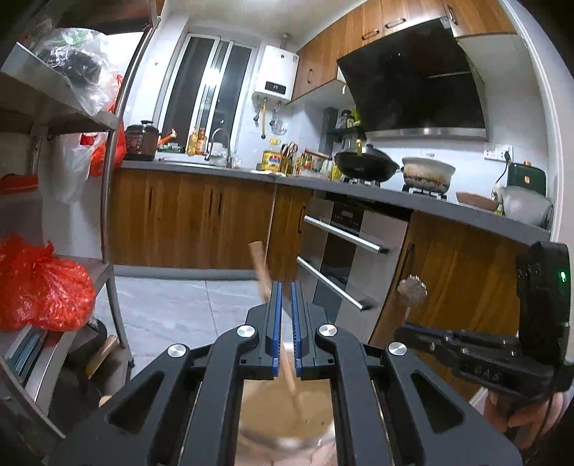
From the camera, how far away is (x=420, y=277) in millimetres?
524

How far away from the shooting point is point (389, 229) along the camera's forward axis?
0.640 m

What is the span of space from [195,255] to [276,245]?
1.795 ft

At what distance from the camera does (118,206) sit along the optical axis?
1.091 m

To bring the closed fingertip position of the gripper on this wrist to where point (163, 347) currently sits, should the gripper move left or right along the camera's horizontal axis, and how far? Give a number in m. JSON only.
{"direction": "left", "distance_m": 0.538}

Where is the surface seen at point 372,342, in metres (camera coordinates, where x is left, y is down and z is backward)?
(-0.307, 0.368, -0.655)

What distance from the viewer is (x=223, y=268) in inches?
59.17

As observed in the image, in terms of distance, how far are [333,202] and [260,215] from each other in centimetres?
69.0

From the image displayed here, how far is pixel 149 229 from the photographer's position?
3.987 feet

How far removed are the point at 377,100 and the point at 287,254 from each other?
43.64 inches

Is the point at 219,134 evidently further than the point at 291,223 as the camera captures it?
Yes

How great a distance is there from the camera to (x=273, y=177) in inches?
56.21

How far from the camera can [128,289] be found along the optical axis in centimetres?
110.9

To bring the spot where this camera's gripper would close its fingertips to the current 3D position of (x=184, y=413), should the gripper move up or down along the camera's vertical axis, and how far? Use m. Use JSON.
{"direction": "down", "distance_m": 0.023}

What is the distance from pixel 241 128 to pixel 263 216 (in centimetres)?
90.0

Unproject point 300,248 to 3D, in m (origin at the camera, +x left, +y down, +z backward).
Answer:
(-0.085, 0.065, -1.158)

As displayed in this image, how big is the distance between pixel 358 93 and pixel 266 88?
844 mm

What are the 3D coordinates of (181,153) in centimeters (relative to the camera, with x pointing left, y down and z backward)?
(88.7, -71.3, -167.6)

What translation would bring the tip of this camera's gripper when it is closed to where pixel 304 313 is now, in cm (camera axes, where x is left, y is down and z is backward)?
(-0.9, 0.0, 3.8)

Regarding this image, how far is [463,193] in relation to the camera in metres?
0.506

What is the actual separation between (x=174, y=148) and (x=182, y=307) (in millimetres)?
1332

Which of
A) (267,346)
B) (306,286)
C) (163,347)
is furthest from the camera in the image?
(306,286)

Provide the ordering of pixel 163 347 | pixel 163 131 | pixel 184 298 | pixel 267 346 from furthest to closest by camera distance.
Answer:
pixel 163 131
pixel 184 298
pixel 163 347
pixel 267 346

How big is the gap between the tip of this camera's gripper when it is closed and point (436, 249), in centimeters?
53.7

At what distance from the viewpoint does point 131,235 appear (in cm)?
117.6

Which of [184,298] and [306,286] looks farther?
[184,298]

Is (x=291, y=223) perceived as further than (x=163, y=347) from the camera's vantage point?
Yes
